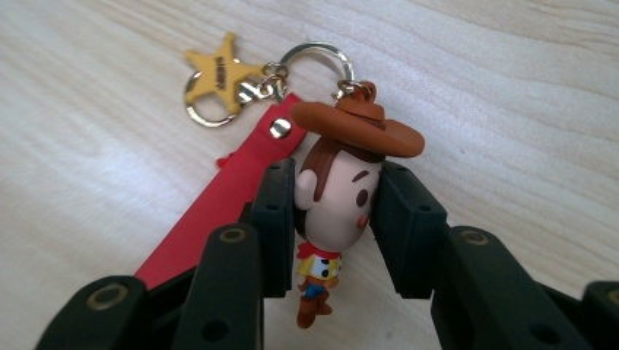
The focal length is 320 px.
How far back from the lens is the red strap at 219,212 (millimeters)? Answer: 116 mm
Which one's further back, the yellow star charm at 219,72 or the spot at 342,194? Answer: the yellow star charm at 219,72
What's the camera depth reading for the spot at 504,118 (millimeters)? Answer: 124 mm
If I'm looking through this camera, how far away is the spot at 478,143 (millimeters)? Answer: 124 mm
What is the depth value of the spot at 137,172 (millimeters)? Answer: 124 mm
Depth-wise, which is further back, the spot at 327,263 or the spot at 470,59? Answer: the spot at 470,59
